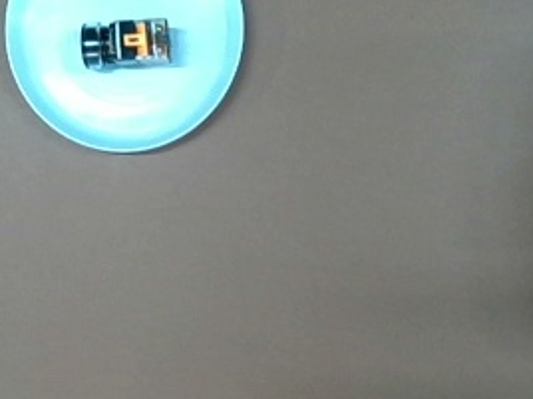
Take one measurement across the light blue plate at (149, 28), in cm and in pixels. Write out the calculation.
Actual span ~ 18.3 cm
Opposite edges: (6, 28), (243, 28)
Apparent span = 243 - 6 = 237 px
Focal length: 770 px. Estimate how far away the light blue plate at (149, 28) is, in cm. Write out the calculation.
Distance = focal length * actual span / apparent span = 770 * 18.3 / 237 = 59.5 cm
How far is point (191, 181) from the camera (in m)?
0.62
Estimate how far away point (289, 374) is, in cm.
63.5
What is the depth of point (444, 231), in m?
0.61
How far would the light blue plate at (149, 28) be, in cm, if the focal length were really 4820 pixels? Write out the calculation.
Distance = focal length * actual span / apparent span = 4820 * 18.3 / 237 = 372.2 cm
